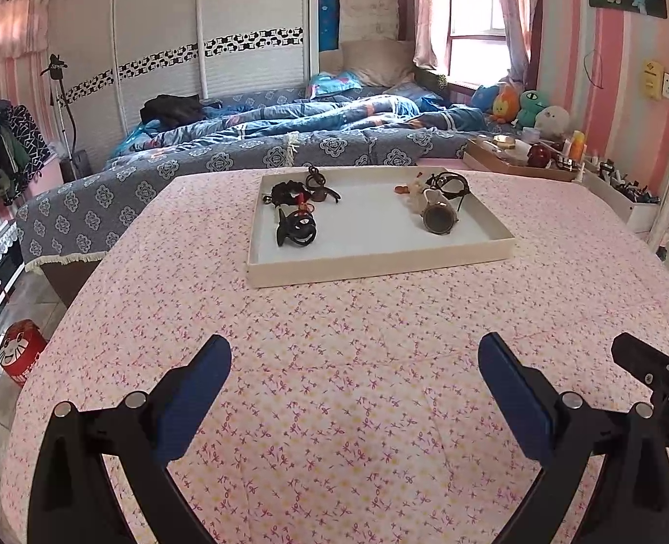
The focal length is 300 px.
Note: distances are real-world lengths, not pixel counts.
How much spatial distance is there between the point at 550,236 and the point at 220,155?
0.862 meters

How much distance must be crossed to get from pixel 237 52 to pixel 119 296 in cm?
269.6

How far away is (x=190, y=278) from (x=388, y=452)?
0.952 ft

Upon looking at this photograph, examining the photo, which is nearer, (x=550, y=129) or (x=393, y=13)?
(x=550, y=129)

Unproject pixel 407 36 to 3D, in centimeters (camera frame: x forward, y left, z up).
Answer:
(212.5, -64.7, 217.8)

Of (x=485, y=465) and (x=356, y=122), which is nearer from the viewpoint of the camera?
(x=485, y=465)

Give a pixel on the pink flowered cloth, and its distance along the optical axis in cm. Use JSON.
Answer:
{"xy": [353, 381], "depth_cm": 24.4}

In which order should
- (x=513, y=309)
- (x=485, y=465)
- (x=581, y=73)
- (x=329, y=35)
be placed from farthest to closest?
1. (x=329, y=35)
2. (x=581, y=73)
3. (x=513, y=309)
4. (x=485, y=465)

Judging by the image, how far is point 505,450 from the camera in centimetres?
18.0

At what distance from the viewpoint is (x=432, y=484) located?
171 millimetres

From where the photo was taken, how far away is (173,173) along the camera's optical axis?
80.6 cm

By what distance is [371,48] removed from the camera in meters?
2.141

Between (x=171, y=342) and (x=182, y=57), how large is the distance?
9.613ft

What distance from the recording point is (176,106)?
1.875m

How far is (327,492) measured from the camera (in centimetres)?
17.2

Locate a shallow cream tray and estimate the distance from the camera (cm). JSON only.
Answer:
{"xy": [377, 269], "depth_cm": 33.5}

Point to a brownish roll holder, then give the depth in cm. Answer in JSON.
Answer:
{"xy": [439, 220], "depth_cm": 39.4}

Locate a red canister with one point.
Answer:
(21,352)

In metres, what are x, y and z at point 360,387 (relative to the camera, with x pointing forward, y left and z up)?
(0.240, -0.021, -0.097)

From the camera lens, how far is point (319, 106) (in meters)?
1.523

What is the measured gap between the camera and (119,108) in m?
2.115
